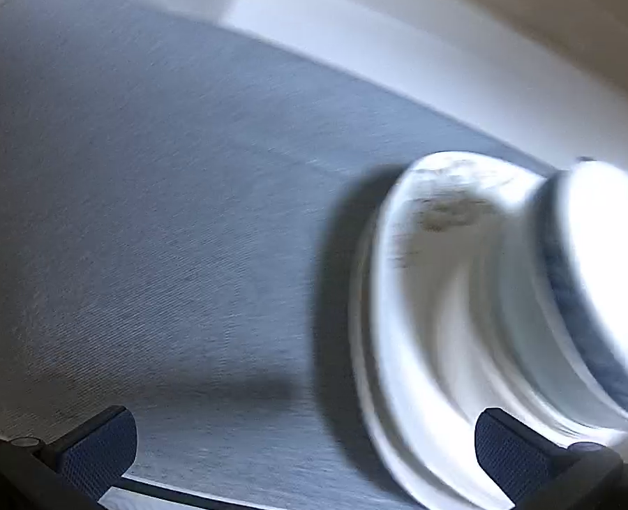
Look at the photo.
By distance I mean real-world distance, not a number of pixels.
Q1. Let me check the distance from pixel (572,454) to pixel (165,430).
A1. About 13.7 centimeters apart.

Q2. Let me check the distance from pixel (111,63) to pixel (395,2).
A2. About 27.9 centimeters apart.

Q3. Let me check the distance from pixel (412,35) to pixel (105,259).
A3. About 32.3 centimeters apart.

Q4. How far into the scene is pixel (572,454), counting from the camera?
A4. 9.2 centimeters or so.

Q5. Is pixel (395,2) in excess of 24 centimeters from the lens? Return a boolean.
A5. true

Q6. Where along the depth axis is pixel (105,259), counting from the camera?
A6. Roughly 20.3 centimeters.

